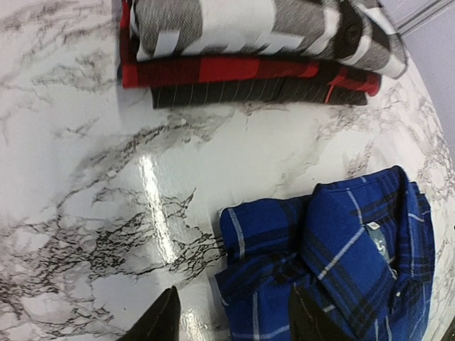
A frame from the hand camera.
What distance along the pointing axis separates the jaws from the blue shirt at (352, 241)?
Ignoring sideways offset, the blue shirt is ahead of the fingertips along the tool axis by 2.1in.
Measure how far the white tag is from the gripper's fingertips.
The Euclidean distance from the gripper fingertips to the white tag is 5.9in.
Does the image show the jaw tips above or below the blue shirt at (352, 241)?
The jaw tips appear below the blue shirt at (352, 241) in the image.
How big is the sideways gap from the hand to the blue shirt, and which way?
The lateral offset of the blue shirt from the gripper fingertips is 3.2in right.
